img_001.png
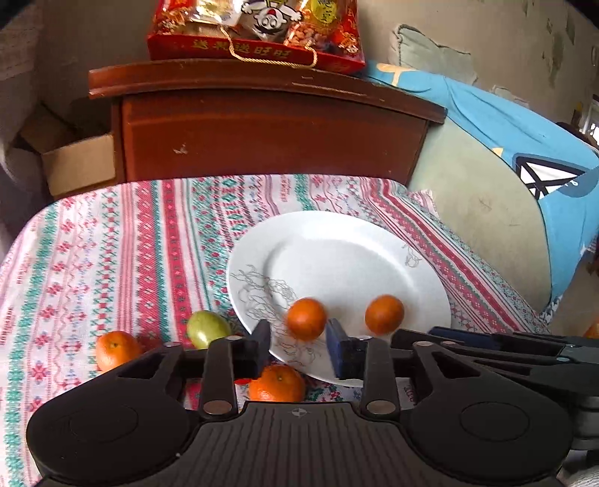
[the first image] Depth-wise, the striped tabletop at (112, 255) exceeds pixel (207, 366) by 14.5 cm.
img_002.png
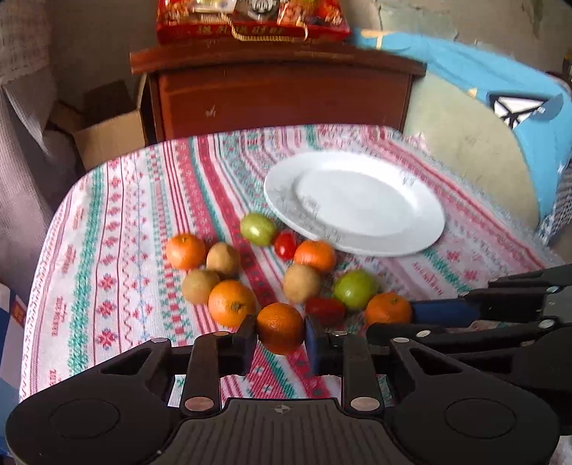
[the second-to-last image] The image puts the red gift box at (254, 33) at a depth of 35.6 cm.
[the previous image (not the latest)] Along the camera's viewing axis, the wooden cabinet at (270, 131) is 29.5 cm out.
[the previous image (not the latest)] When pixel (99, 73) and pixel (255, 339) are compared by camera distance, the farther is pixel (99, 73).
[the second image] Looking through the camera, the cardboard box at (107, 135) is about 39.3 cm away.
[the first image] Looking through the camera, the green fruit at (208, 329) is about 17.0 cm away.
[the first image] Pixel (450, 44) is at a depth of 64.9 cm.
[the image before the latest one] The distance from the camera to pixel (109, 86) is 17.4 cm.
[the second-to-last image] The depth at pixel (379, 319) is 20.2 cm.
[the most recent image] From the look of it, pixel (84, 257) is 22.6 cm from the camera.
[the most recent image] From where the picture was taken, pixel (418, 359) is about 8.1 cm away.
